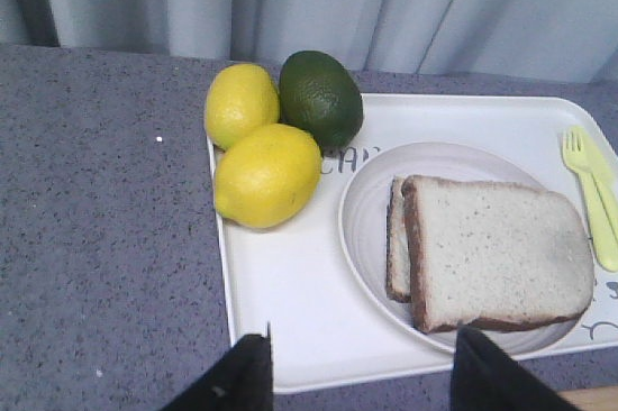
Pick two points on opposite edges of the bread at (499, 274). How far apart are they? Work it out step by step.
True span: about 10.6 cm
Opposite edges: (496, 181), (501, 330)
Span in pixels = sqrt((501 - 496)^2 + (330 - 181)^2) = 149 px
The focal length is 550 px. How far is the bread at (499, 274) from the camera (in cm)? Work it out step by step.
Depth = focal length * true span / span in pixels = 550 * 10.6 / 149 = 39.1 cm
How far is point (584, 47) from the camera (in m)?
0.594
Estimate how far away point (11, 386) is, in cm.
30.7
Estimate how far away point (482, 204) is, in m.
0.387
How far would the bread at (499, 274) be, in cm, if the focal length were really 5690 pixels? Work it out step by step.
Depth = focal length * true span / span in pixels = 5690 * 10.6 / 149 = 404.8 cm
